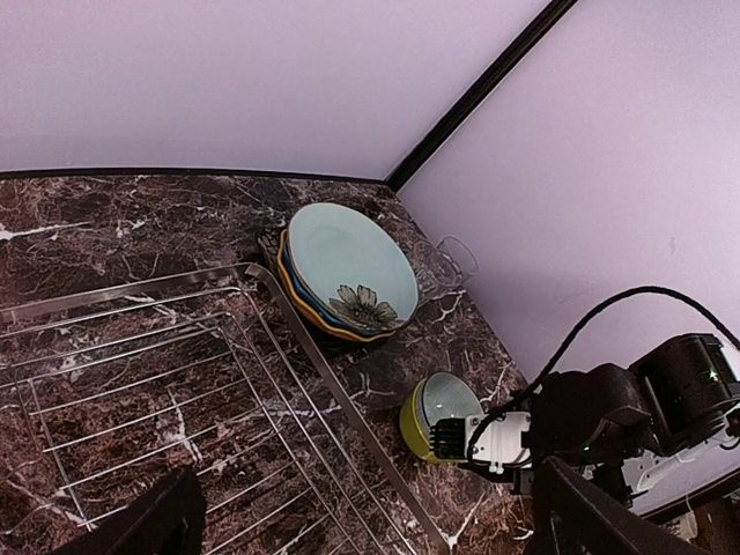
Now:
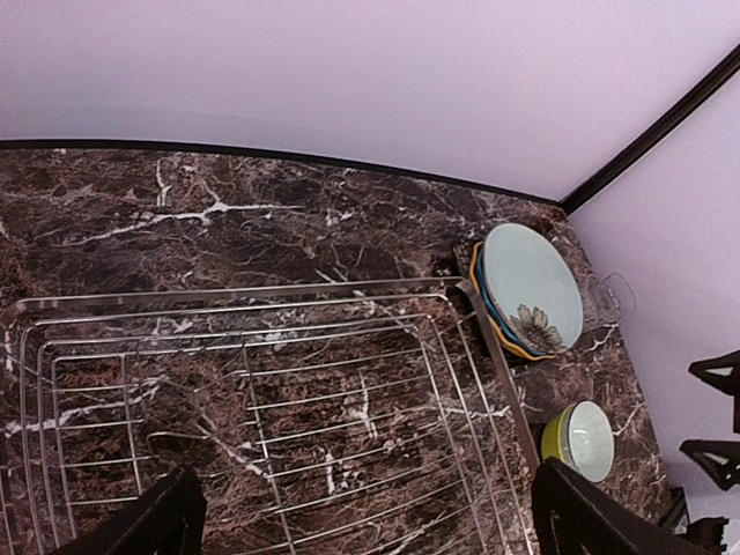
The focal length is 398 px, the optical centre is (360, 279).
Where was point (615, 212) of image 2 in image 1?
[444, 180]
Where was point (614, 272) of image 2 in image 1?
[448, 237]
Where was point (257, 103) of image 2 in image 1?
[36, 118]
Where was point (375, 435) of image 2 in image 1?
[199, 457]
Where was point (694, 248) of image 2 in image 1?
[531, 199]
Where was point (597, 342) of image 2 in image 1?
[445, 312]
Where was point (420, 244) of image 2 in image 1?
[223, 242]
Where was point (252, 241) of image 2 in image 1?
[38, 266]
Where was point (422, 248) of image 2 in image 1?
[225, 245]
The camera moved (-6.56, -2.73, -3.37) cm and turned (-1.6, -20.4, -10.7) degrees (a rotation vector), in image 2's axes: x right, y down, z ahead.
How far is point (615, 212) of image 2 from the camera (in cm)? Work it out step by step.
In image 1: (444, 180)
Lens distortion: too large to triangulate
Depth by eye ≈ 78.0 cm
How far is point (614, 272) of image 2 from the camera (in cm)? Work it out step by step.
In image 1: (448, 237)
Lens distortion: too large to triangulate
Depth by eye ≈ 78.5 cm
